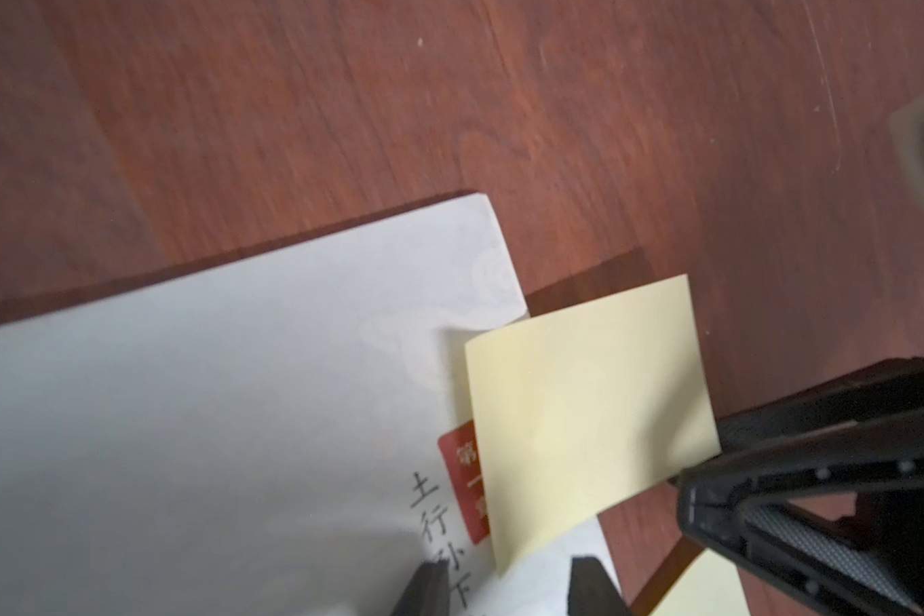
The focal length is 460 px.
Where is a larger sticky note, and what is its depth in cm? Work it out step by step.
Location: (593, 411)
Opposite edges: (559, 311), (614, 503)
Size in the image = sqrt((614 - 559)^2 + (503 - 311)^2) = 200 px
Real size ≈ 5.2 cm
Distance from the camera = focal length * real size / size in the image = 460 * 5.2 / 200 = 12.0 cm
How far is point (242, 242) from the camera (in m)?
0.085
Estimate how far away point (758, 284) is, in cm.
18.0
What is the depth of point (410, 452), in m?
0.098
